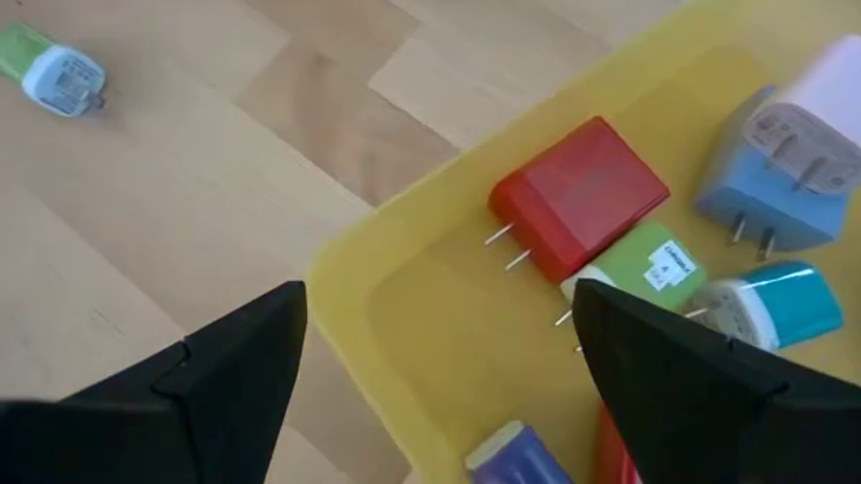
[request] Which direction, left or right as seen by the camera, moves the red plug adapter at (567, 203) horizontally farther from the blue block at (747, 189)? Answer in JSON.
[reply] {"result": "left"}
[request] In a horizontally flipped copy of this photo, which side would the red plug adapter be on compared with the blue block at (747, 189), left or right? Answer in JSON.
[reply] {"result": "right"}
